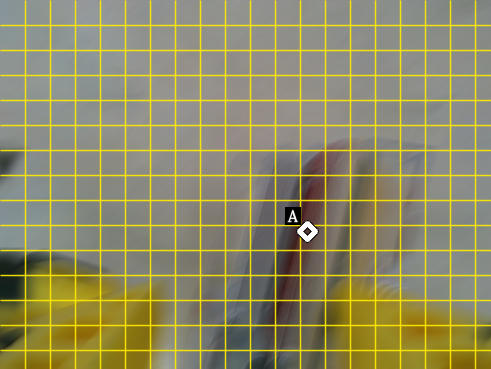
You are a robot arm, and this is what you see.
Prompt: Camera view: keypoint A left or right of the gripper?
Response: Right

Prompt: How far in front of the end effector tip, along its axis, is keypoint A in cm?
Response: 3.2 cm

